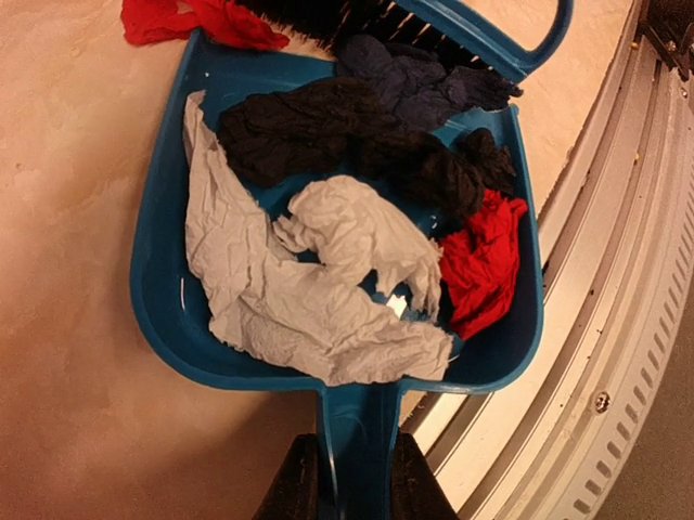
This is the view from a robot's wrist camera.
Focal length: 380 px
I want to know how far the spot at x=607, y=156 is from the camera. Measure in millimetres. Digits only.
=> 167
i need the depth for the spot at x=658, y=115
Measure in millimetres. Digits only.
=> 196
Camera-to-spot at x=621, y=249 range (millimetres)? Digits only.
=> 159
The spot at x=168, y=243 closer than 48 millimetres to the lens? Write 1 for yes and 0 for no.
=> 0
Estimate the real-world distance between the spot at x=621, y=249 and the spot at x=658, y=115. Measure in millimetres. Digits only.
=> 134
